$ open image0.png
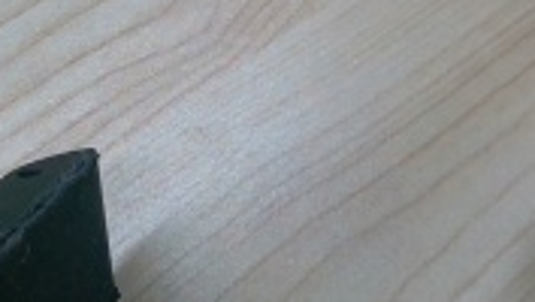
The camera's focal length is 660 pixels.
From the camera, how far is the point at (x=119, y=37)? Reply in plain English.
0.134 meters or so.

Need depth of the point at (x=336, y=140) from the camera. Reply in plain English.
0.122 meters.

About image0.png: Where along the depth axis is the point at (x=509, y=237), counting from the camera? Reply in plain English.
0.112 meters.

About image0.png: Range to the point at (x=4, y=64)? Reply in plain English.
It's 0.132 meters away.

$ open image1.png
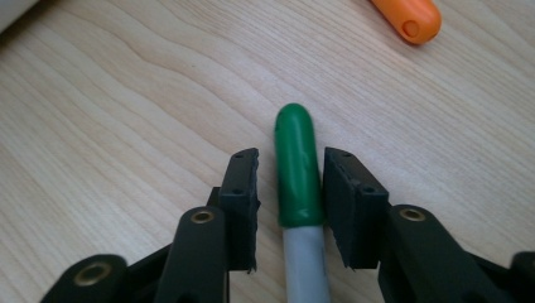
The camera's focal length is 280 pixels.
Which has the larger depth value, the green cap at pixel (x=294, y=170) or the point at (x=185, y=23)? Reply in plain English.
The point at (x=185, y=23), it's more distant.

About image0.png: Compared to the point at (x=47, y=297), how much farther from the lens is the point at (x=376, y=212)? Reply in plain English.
by 0.036 meters

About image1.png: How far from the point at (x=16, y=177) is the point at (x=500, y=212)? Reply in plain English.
roughly 0.200 meters

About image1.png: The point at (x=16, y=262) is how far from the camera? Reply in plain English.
I'd say 0.107 meters.

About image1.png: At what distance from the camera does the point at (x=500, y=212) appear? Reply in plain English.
Its depth is about 0.108 meters.

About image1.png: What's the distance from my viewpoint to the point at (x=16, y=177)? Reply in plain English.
The camera is 0.116 meters from the point at (x=16, y=177).

